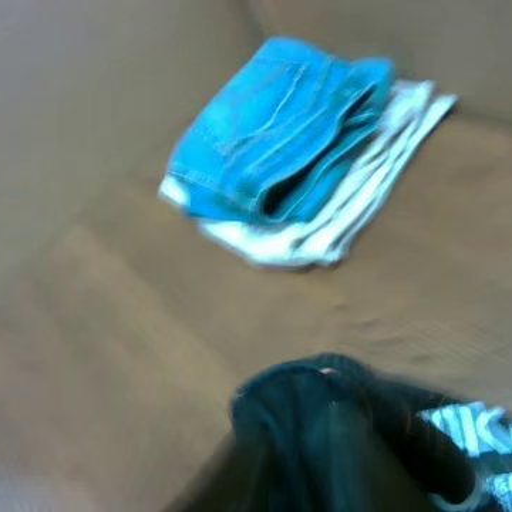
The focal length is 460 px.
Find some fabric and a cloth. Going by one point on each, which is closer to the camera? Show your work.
Fabric: pixel (356, 441), depth ≈ 7.2 cm
Cloth: pixel (270, 142), depth ≈ 48.4 cm
Depths: 7.2 < 48.4
Closer: fabric
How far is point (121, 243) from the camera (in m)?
0.631
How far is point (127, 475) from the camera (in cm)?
41.3
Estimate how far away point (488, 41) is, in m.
0.430
